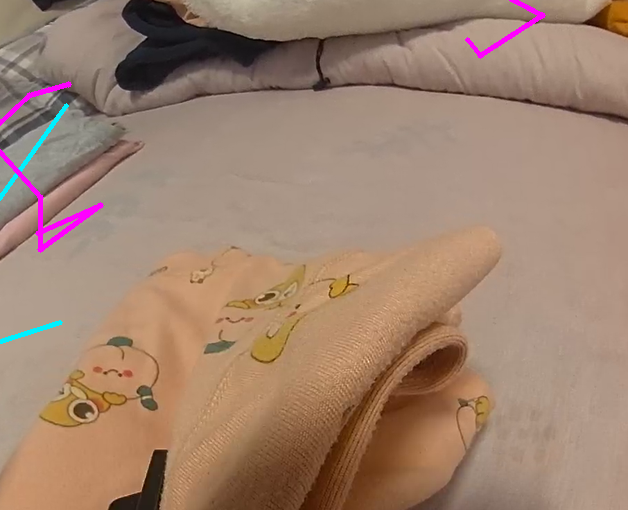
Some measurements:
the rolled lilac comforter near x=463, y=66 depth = 377 millimetres
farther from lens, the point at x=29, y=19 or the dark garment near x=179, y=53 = the point at x=29, y=19
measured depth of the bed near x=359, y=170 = 306 millimetres
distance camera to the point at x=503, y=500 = 120 millimetres
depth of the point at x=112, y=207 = 365 millimetres
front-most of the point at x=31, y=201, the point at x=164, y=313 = the point at x=164, y=313
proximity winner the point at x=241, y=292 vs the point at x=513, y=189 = the point at x=241, y=292
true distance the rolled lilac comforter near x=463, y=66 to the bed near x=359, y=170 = 187 millimetres
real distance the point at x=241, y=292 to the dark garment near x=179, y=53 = 460 millimetres
